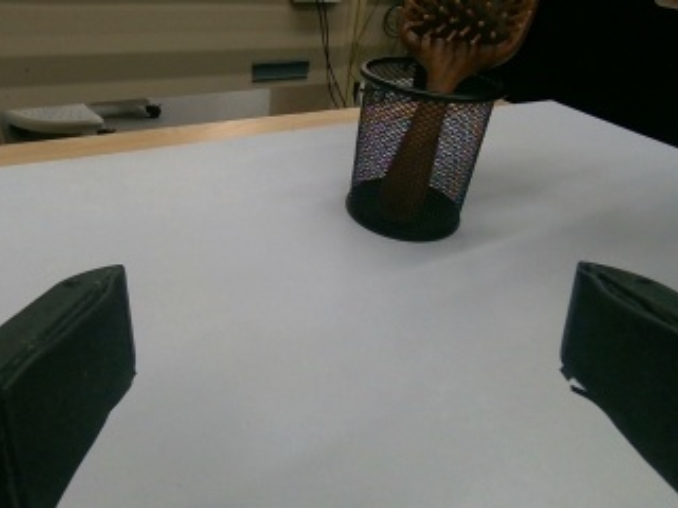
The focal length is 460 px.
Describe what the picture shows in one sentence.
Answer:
Two dark gripper fingers frame a white tabletop where a wooden hairbrush stands in a black mesh cup, with cables and a beige panel in the background.
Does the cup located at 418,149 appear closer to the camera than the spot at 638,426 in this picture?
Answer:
No
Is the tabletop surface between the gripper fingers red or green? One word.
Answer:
White
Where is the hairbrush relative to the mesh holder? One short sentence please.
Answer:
The hairbrush is standing in the mesh holder with its handle down.
